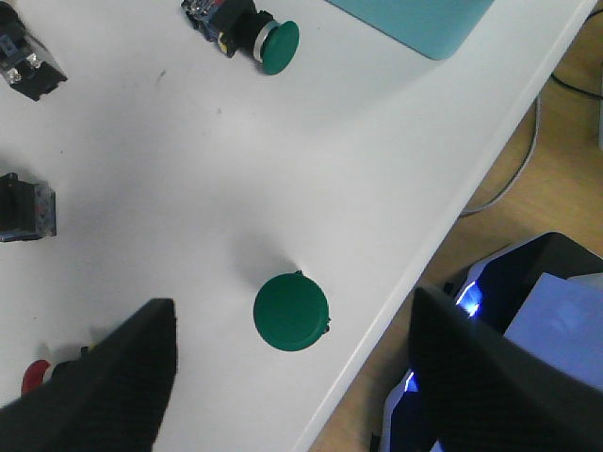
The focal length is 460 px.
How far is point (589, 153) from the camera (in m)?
1.060
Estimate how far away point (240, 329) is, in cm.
30.6
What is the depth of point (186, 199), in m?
0.324
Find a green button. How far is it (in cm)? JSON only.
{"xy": [291, 311], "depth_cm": 23.0}
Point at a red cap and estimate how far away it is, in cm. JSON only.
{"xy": [34, 374], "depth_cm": 28.0}
